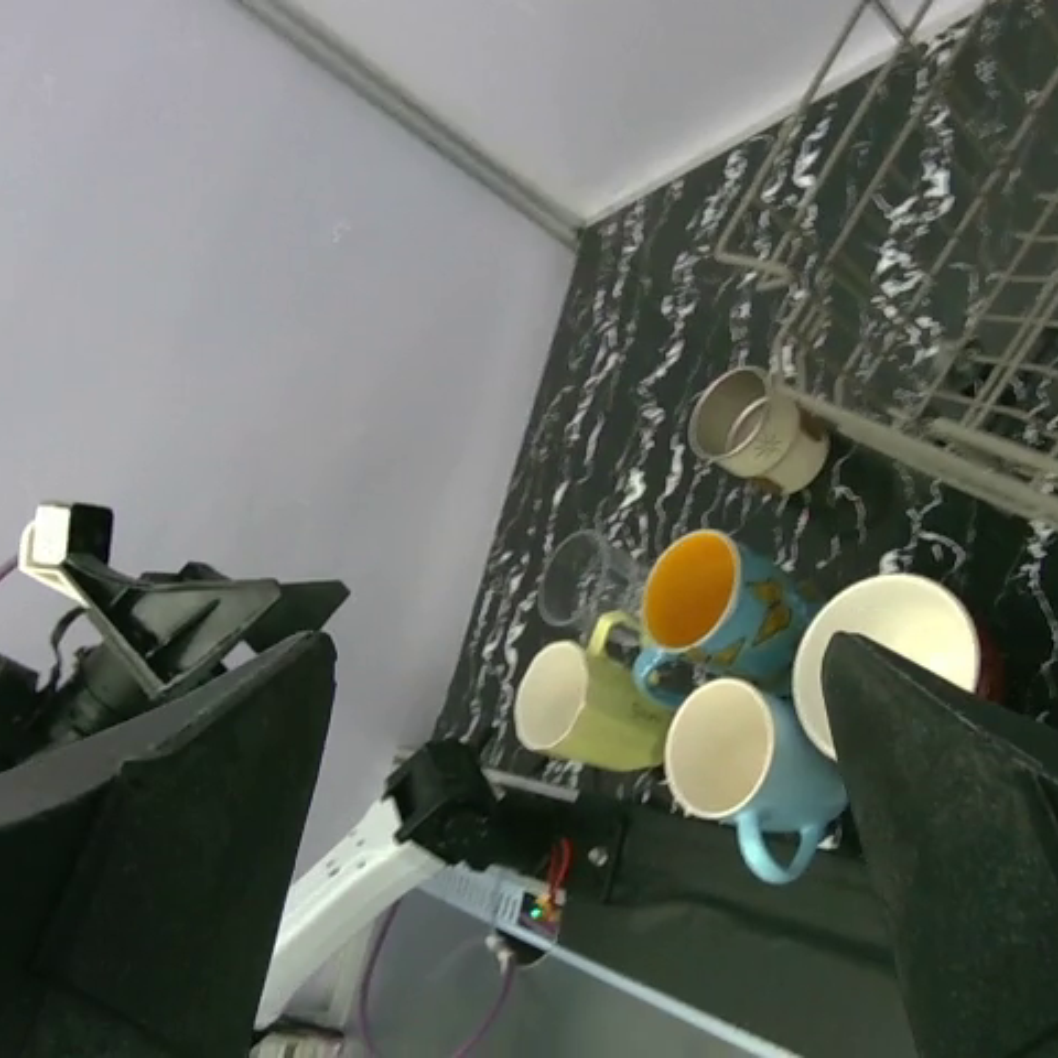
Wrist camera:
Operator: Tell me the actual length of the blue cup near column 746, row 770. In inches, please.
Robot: 4.5
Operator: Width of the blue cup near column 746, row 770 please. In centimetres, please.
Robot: 7.1
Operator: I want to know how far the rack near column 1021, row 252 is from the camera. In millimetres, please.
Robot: 595
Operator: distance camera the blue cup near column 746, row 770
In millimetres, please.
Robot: 529
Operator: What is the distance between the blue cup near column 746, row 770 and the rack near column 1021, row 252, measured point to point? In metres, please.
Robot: 0.403
